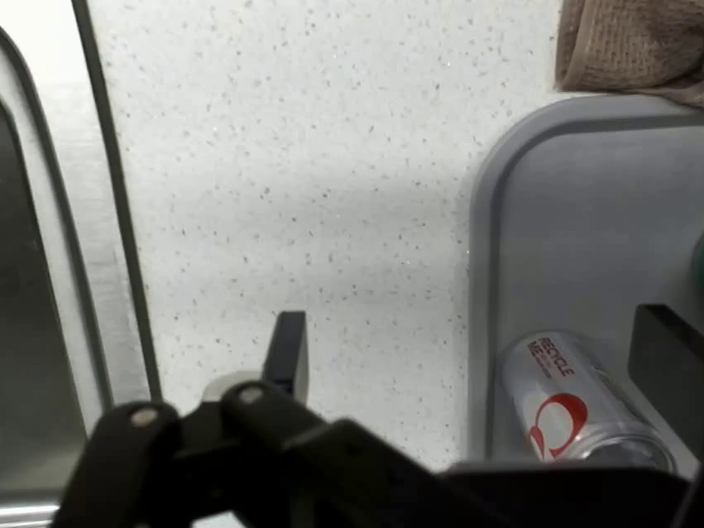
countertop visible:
yes
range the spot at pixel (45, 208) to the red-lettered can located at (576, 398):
29.1 cm
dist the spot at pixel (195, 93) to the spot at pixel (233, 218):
6.8 cm
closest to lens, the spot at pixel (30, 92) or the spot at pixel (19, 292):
the spot at pixel (30, 92)
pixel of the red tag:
not in the image
